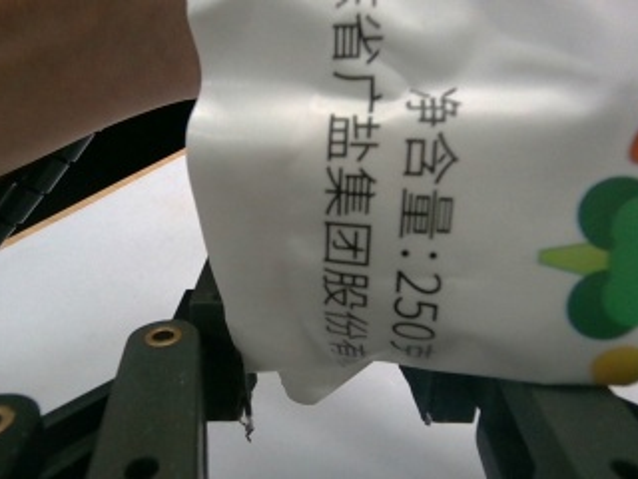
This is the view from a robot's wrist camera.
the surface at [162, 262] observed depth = 12 inches
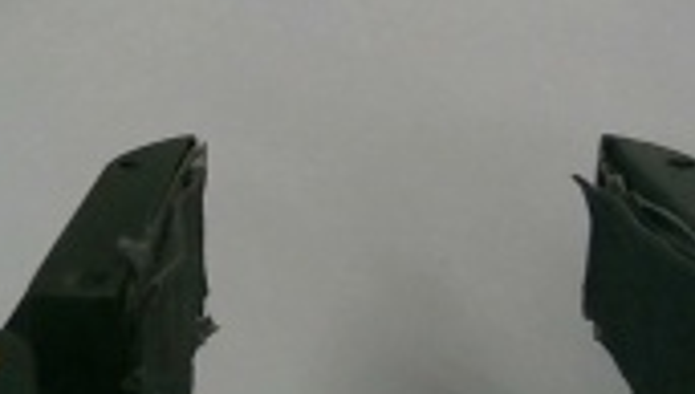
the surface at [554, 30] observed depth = 7 inches
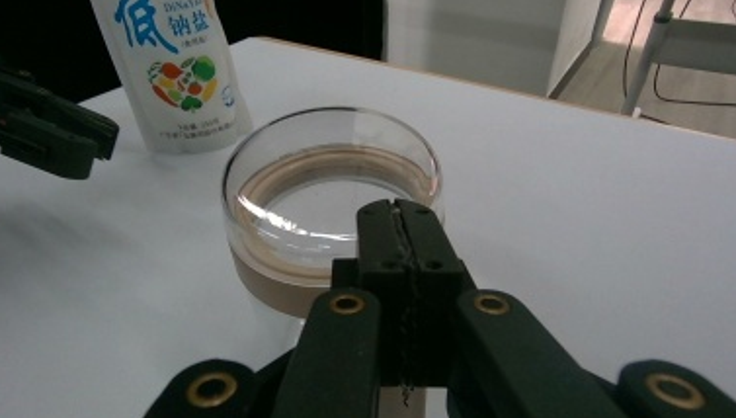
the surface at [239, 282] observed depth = 10 inches
